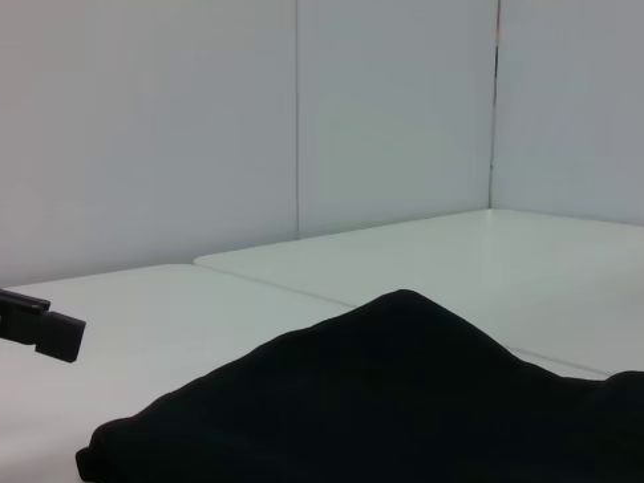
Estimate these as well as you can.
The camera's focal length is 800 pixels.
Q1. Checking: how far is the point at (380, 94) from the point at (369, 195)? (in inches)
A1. They're about 5.5 inches apart.

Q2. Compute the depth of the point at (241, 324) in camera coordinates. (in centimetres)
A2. Depth: 65.8 centimetres.

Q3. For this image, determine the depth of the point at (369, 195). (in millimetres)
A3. Its depth is about 1119 millimetres.

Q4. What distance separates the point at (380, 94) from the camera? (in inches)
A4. Around 43.1 inches.

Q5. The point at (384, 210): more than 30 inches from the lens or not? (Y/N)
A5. Y

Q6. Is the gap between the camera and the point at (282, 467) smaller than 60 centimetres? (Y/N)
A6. Y

